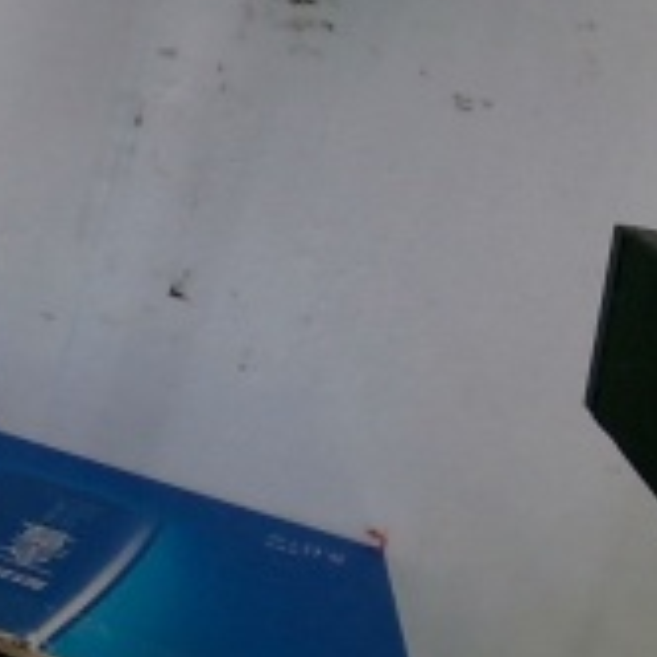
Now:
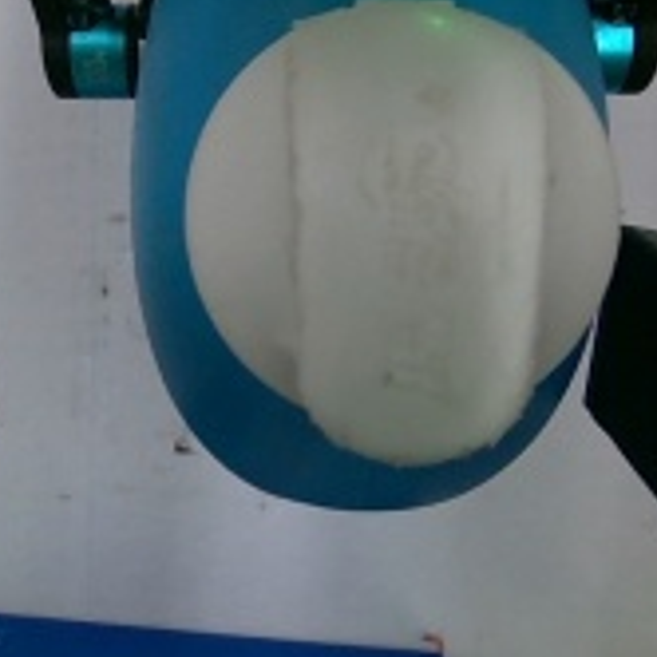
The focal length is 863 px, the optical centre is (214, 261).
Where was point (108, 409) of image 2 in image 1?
[113, 237]
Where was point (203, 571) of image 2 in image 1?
[167, 420]
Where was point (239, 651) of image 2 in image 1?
[186, 501]
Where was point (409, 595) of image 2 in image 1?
[365, 489]
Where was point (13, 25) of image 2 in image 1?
out of view
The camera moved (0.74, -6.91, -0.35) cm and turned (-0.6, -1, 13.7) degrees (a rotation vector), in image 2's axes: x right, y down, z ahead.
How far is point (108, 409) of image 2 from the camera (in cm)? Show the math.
Match in image 1: (113, 237)
Lens distortion: small
Corrected for the turn = (113, 237) rotated by (0.6, 1, -13.7) degrees = (124, 251)
Parallax in y = 251 − 409 = -158 px
Pixels from centre = 251 − 261 = -10 px
Depth = (focal length × move down − pixels from centre × move ahead) ÷ parallax = (863 × (-6.91) − (-10) × (-0.35)) ÷ (-158) = (-5963.33 − 3.5) ÷ (-158) = -5966.83 ÷ (-158) = 37.8 cm
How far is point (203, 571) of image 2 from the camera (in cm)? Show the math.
Match in image 1: (167, 420)
Lens distortion: small
Corrected for the turn = (167, 420) rotated by (0.6, 1, -13.7) degrees = (220, 415)
Parallax in y = 415 − 571 = -156 px
Pixels from centre = 415 − 261 = 154 px
Depth = (focal length × move down − pixels from centre × move ahead) ÷ parallax = (863 × (-6.91) − 154 × (-0.35)) ÷ (-156) = (-5963.33 − (-53.9)) ÷ (-156) = -5909.43 ÷ (-156) = 37.9 cm
